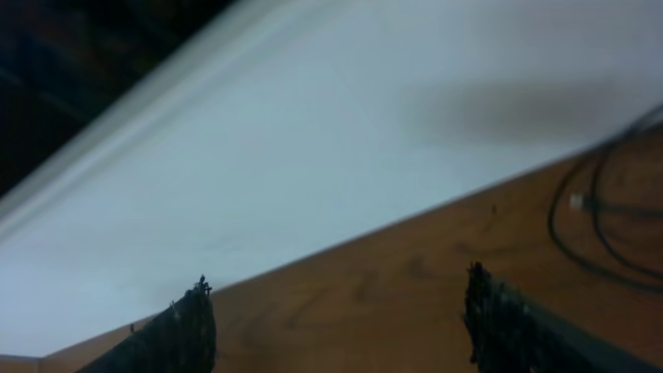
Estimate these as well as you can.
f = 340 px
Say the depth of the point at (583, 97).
approximately 38.0 centimetres
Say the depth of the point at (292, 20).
approximately 27.5 centimetres
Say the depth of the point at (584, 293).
approximately 37.8 centimetres
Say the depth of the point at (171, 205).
approximately 45.5 centimetres
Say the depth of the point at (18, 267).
approximately 54.0 centimetres
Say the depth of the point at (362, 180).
approximately 45.7 centimetres
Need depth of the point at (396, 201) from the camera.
approximately 50.6 centimetres
